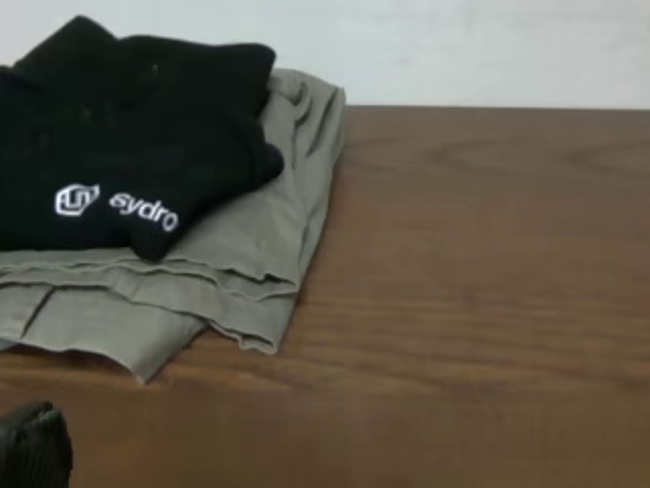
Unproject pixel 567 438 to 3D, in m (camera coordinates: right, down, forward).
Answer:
(0.111, 0.089, 0.296)

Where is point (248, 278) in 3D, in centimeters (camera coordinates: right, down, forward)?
(-4.1, 1.8, 36.3)

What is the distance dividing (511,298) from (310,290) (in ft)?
0.385

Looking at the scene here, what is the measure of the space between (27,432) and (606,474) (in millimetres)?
260

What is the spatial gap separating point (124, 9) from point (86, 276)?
0.327 meters

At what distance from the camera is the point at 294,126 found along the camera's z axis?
0.458m

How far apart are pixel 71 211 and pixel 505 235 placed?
26.3 centimetres

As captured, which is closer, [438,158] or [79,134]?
[79,134]

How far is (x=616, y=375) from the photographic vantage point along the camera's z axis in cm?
32.5

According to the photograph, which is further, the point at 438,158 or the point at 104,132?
the point at 438,158

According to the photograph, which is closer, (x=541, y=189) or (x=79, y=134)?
(x=79, y=134)

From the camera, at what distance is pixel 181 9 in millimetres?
575

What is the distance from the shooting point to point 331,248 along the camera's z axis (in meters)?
0.427

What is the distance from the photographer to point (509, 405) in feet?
1.028

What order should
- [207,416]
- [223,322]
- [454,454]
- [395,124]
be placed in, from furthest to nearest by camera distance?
[395,124]
[223,322]
[207,416]
[454,454]

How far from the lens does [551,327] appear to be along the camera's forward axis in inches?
14.05

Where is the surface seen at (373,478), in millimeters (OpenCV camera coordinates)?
(21, 100, 285)

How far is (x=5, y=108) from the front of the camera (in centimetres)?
39.5

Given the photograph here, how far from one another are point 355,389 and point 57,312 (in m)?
0.150

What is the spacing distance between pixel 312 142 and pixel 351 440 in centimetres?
22.9

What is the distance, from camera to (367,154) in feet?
1.741

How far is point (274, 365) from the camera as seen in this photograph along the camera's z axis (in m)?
0.344

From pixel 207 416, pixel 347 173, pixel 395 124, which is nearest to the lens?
pixel 207 416
